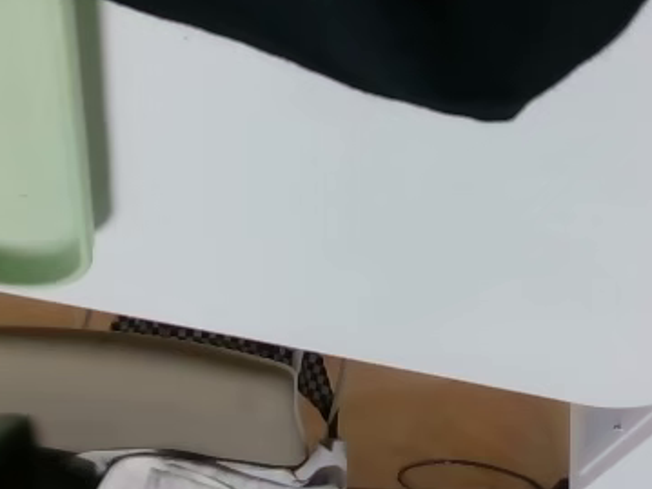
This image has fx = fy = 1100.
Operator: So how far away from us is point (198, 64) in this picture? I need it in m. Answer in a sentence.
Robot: The distance from the camera to point (198, 64) is 0.304m.
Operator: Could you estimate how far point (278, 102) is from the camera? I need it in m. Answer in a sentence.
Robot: Point (278, 102) sits 0.313m from the camera.
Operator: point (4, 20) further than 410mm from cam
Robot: no
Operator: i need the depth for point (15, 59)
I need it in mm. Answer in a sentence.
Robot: Point (15, 59) appears at a camera distance of 308mm.
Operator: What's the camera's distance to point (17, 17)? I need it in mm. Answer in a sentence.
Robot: Along the camera's viewing axis, point (17, 17) is 291mm out.
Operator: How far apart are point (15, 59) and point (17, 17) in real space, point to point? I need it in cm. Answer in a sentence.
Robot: The distance from point (15, 59) to point (17, 17) is 2.0cm.
